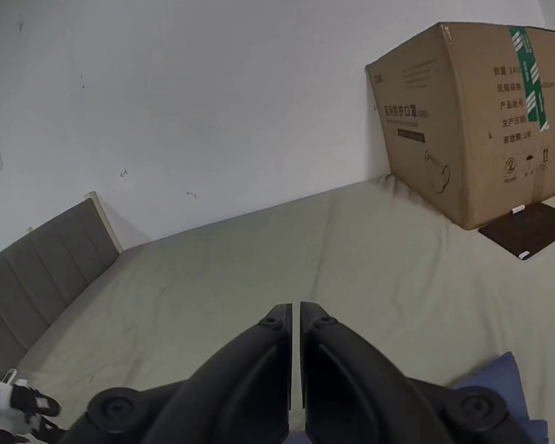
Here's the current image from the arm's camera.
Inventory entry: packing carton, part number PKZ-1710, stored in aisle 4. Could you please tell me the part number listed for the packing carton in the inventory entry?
The part number listed for the packing carton is PKZ-1710.

quick check: the surface at (186, 277) or the big cardboard box at (478, 125) closer to cam?
The big cardboard box at (478, 125)

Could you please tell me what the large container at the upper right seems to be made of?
It seems to be made of brown cardboard.

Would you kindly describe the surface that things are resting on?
Things are resting on a broad surface covered with plain greenish-beige fabric, next to a pale wall.

I need to know which is nearer the camera, the surface at (152, 267) or the surface at (482, 102).
The surface at (482, 102)

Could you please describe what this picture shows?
A black two-fingered gripper reaches over a fabric-covered surface with a cardboard box printed with Chinese characters at the upper right, some dark blue material at the lower right, and a grey padded panel on the left against a pale wall.

